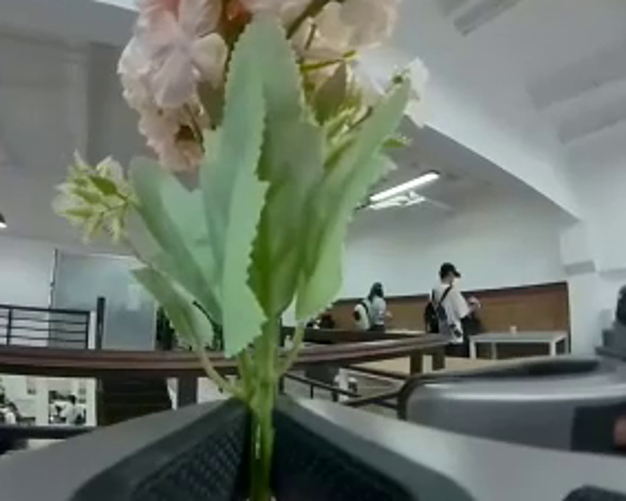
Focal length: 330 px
what is distance of the blooms at (254,7) to the camera
Reply in plain English.
=> I'd estimate 0.10 meters.
From the blooms at (254,7), how far is pixel (5,400)? Reply in plain English.
=> 7.26 meters
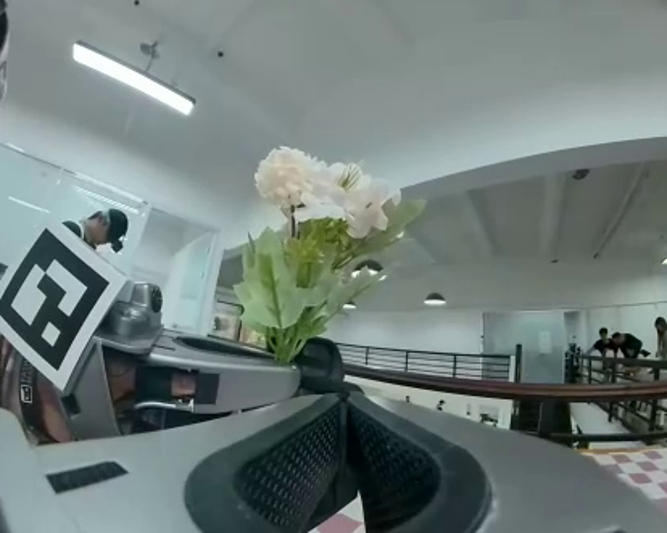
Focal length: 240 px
what is distance of the flowers at (310,211) to the camera
Reply in plain English.
=> I'd estimate 0.15 meters.
From pixel (358,321), how far is the flowers at (310,211)? Reply in plain English.
=> 7.40 meters
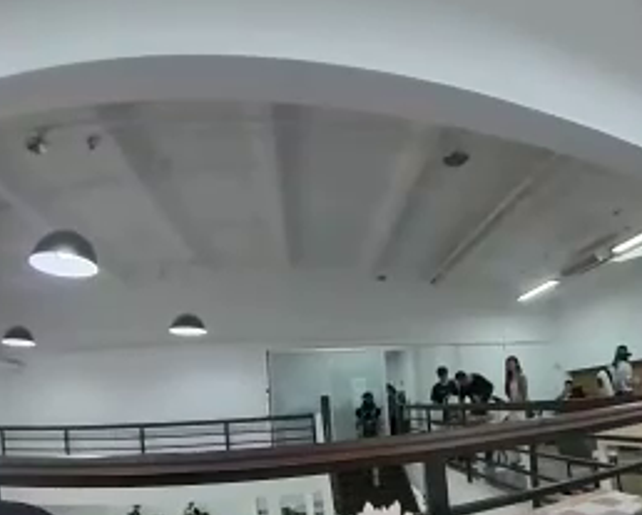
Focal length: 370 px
what is distance of pixel (593,347) to the camera
Reply in plain English.
=> I'd estimate 4.85 meters.
From pixel (180,68), how far is pixel (362,446)? Reply in plain English.
=> 1.31 meters
